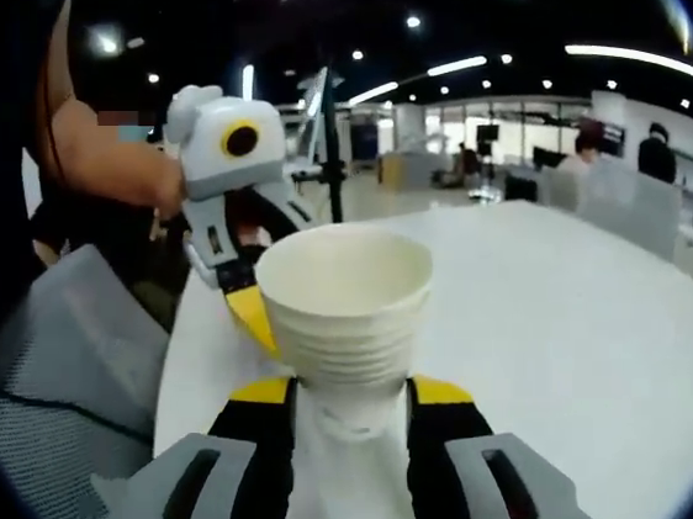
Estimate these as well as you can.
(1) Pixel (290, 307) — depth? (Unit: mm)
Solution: 76 mm.
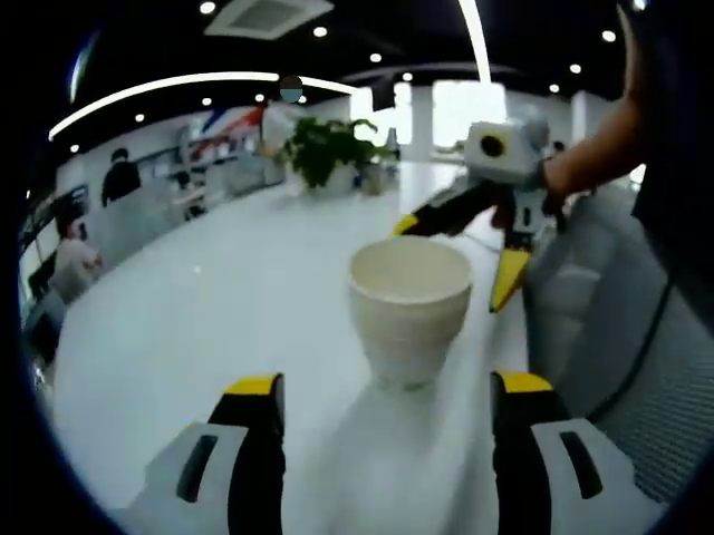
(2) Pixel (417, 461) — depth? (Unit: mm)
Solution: 128 mm.
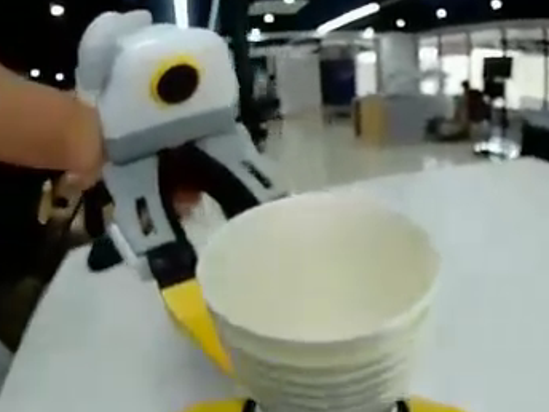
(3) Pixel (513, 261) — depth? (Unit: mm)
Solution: 324 mm.
